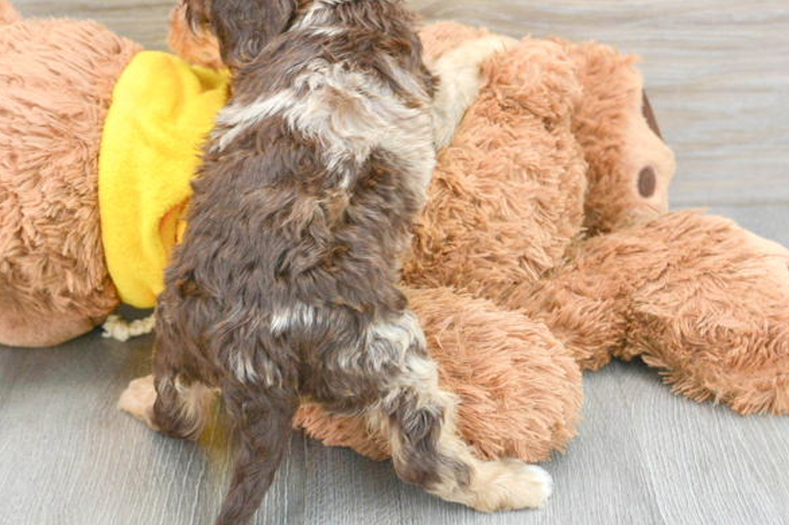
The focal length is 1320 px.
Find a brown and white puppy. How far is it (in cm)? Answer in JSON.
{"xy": [310, 217], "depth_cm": 65.3}
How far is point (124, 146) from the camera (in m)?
0.745
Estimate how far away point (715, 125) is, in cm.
94.1
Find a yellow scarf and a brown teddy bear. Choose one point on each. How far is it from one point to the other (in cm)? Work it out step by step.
Yellow scarf: at (151, 164), depth: about 74.3 cm
Brown teddy bear: at (470, 273), depth: about 76.8 cm
Offset in the image plane: about 19.3 cm
Depth offset = 76.8 - 74.3 = 2.5 cm
Distance = sqrt(offset in the image plane^2 + depth offset^2) = sqrt(19.3^2 + 2.5^2) = 19.5 cm
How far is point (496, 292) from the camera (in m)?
0.777
